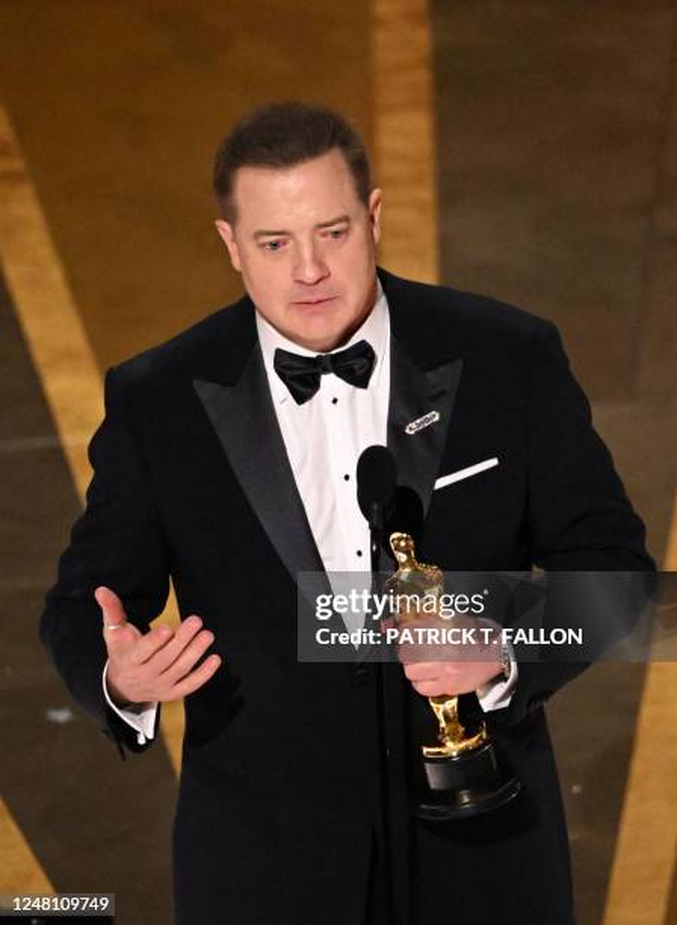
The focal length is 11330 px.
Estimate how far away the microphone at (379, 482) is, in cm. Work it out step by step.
Opposite edges: (376, 445), (376, 529)
Physical span across the line of sight ~ 9.2 cm
Span in pixels = 529 - 445 = 84 px
Distance = focal length * physical span / span in pixels = 11330 * 9.2 / 84 = 1240.9 cm
